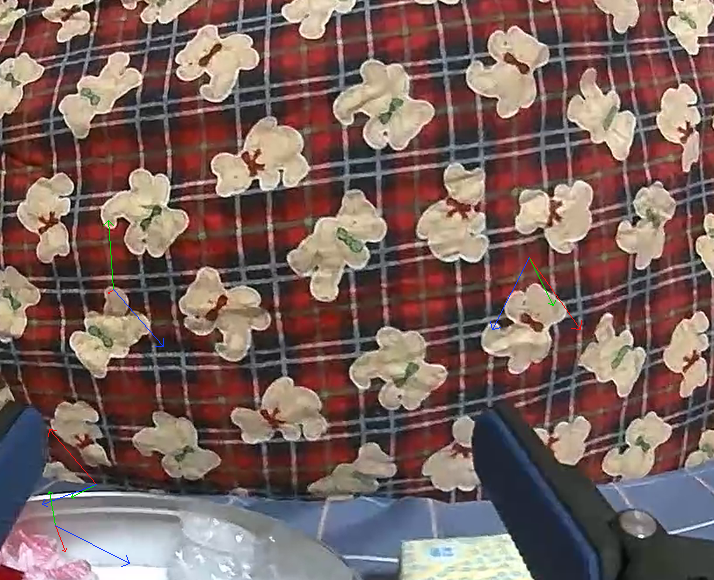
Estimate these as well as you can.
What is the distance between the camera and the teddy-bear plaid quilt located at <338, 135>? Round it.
Approximately 40 cm
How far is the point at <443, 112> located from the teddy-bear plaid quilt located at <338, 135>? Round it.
Approximately 8 cm
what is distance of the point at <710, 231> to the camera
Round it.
Approximately 44 cm
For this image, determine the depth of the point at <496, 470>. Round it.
Approximately 10 cm
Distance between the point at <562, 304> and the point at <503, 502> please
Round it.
Approximately 36 cm
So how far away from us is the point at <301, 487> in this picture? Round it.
Approximately 45 cm
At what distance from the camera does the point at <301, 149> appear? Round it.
Approximately 40 cm
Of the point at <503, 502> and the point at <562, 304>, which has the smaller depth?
The point at <503, 502>
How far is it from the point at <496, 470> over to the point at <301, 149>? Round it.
Approximately 34 cm
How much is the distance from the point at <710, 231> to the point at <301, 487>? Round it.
Approximately 45 cm
